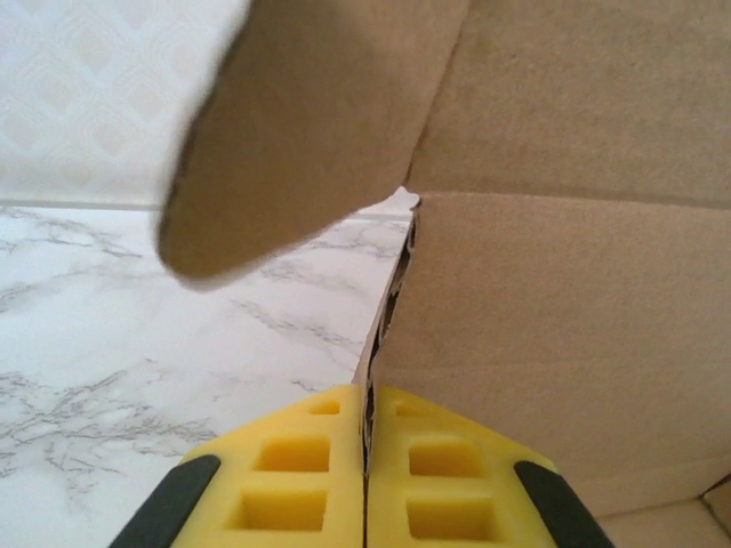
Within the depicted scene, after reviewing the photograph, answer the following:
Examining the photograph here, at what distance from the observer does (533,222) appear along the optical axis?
0.303 ft

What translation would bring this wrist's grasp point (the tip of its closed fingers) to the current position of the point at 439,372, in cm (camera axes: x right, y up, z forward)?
(1.9, 0.3, 2.1)

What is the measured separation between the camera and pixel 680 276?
11.9 cm

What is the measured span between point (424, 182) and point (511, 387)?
79 mm

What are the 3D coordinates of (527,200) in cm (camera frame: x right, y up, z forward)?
(3.2, 1.4, 8.8)

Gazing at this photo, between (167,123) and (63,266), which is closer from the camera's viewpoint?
(63,266)

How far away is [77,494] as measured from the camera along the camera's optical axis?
0.727 ft

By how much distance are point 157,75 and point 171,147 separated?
0.205ft

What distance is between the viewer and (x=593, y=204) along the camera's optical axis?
0.09 m

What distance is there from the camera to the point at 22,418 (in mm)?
244

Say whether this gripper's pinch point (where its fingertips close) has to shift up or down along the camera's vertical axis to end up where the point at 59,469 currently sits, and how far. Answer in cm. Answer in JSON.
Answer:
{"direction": "down", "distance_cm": 7.2}

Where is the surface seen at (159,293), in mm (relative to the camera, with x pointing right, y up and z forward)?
(-150, -16, 327)

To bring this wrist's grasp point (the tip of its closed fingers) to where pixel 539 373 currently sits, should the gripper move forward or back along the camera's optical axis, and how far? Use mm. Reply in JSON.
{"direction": "forward", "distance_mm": 36}

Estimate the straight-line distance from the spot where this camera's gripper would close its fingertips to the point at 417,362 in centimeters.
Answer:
2.1

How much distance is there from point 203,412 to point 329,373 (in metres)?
0.08

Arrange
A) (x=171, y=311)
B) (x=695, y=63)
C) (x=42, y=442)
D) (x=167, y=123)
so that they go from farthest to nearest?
(x=167, y=123)
(x=171, y=311)
(x=42, y=442)
(x=695, y=63)

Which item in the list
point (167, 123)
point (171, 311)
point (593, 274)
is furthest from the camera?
point (167, 123)

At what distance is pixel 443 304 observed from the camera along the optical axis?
3.93 inches

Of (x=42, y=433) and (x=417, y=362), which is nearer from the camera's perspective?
(x=417, y=362)

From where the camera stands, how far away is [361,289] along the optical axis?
373mm

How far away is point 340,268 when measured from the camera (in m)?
0.39

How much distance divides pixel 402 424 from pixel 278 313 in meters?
0.27

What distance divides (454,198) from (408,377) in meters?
0.05

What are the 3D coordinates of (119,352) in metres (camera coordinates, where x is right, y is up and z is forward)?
(-0.157, -0.052, 0.286)

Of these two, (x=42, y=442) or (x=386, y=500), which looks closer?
(x=386, y=500)

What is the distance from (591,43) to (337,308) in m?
0.29

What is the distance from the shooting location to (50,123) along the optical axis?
1.165ft
